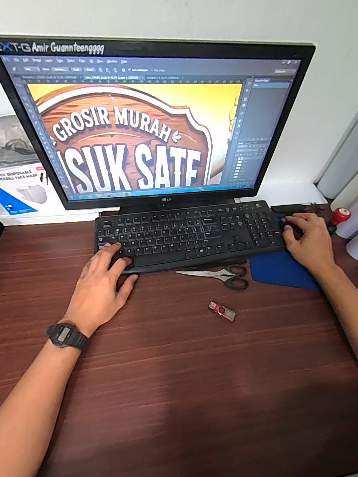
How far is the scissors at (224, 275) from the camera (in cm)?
45.3
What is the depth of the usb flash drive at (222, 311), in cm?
40.4
